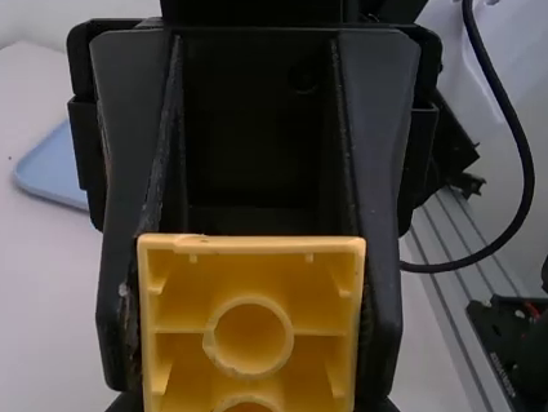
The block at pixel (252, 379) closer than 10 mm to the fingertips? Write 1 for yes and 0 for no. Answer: 0
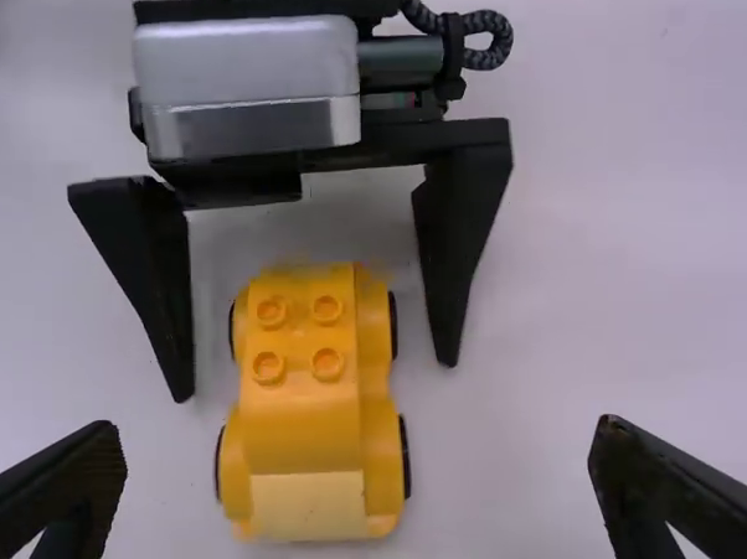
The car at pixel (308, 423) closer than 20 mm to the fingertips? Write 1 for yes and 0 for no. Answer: 0
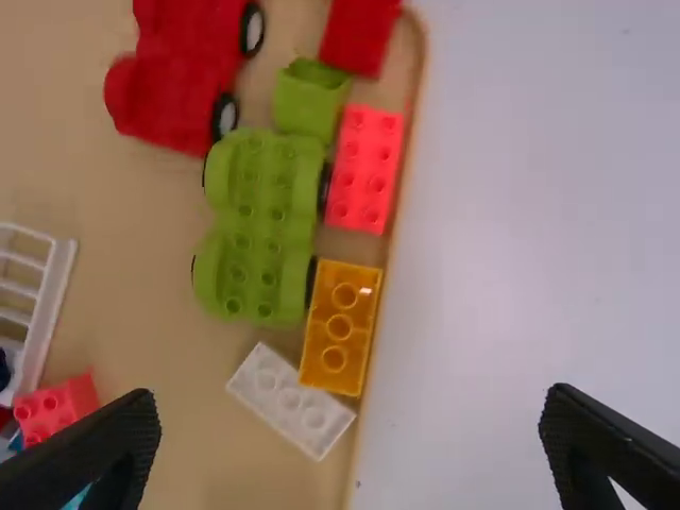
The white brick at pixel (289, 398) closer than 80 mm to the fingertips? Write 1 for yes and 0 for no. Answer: 0
